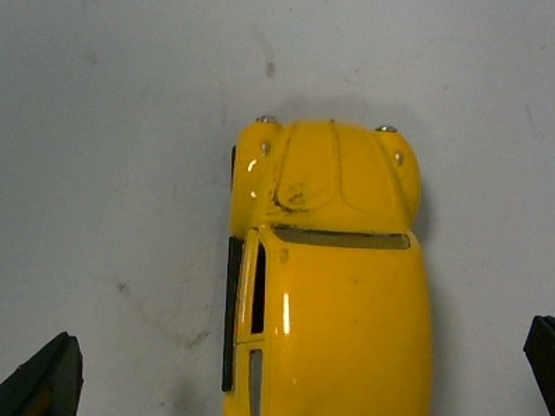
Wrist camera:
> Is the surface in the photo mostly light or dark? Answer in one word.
Light
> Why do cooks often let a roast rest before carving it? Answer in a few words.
To keep the juices in
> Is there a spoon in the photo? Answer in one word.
No
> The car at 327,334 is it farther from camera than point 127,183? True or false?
False.
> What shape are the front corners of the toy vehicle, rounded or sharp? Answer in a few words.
Rounded, with curved fenders
